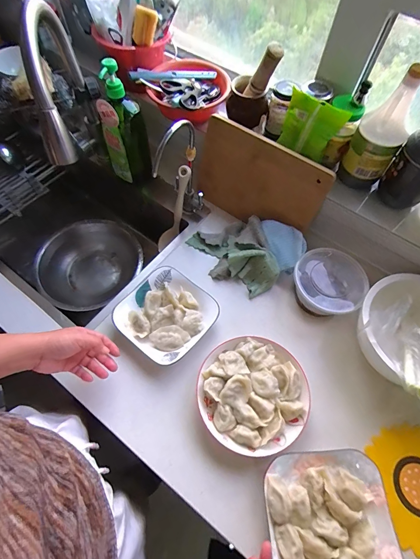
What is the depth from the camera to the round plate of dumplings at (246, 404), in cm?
55.2
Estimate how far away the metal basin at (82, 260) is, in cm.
87.7
